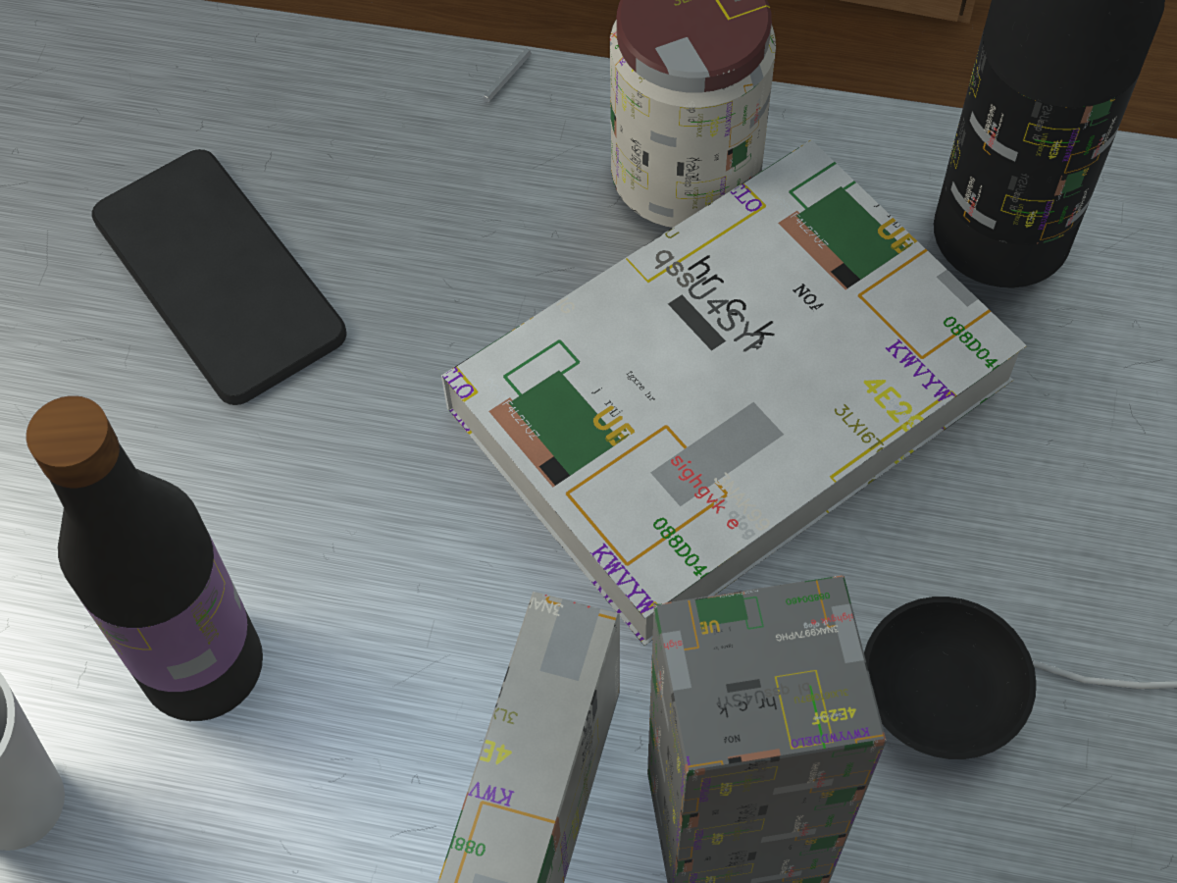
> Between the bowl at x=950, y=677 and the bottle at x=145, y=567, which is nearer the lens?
the bottle
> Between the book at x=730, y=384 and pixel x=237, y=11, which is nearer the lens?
the book at x=730, y=384
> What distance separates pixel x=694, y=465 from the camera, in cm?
approx. 84.7 cm
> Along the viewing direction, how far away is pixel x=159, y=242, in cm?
approx. 94.9 cm
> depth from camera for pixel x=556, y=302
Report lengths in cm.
approx. 89.5 cm
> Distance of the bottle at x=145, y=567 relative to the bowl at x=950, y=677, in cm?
approx. 37.9 cm
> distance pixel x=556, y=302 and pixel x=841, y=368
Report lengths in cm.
approx. 15.0 cm
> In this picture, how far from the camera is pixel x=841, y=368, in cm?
approx. 87.2 cm
